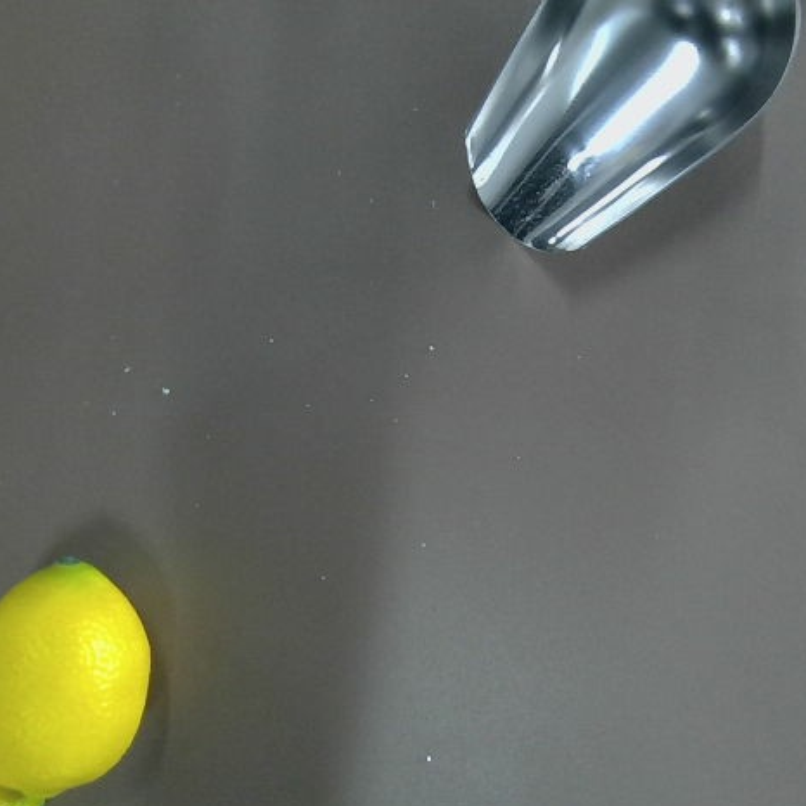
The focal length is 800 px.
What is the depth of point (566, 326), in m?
0.353
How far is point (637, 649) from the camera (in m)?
0.353
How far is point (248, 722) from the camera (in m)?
0.353
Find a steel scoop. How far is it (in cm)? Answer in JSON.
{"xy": [616, 94], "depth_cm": 32.9}
